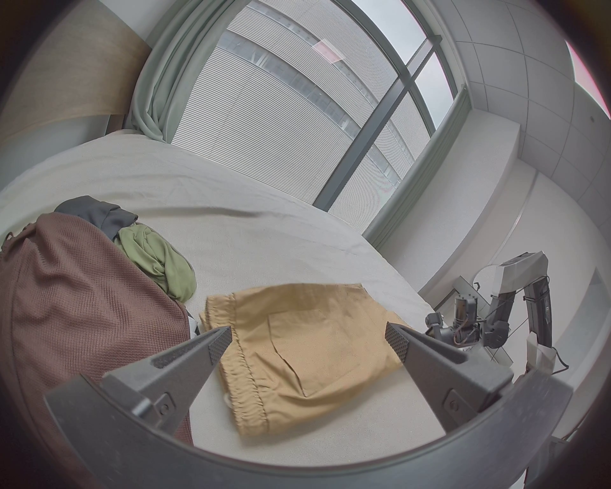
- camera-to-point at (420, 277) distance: 1.7 m.
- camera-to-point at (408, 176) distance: 1.6 m.
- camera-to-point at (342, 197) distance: 1.5 m.
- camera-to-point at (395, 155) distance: 1.5 m.
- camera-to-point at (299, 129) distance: 1.1 m.
